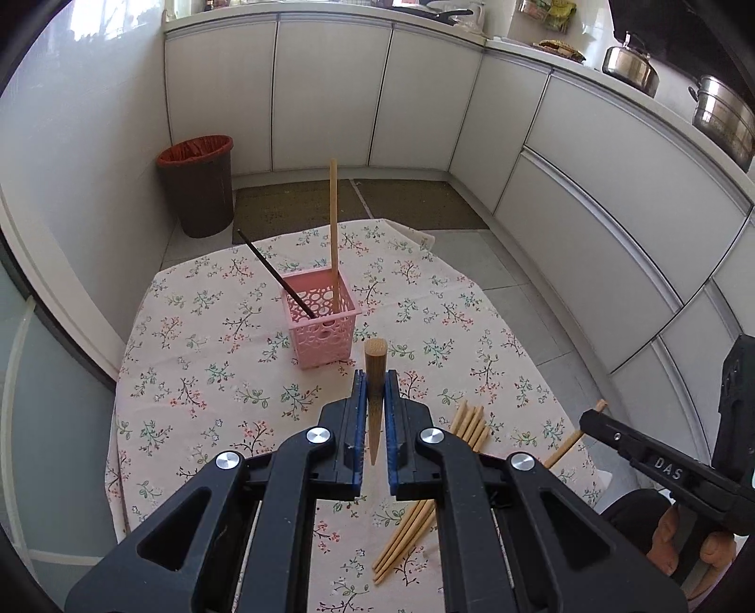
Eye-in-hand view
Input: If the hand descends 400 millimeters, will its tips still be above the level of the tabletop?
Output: No
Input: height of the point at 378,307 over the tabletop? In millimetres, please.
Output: 0
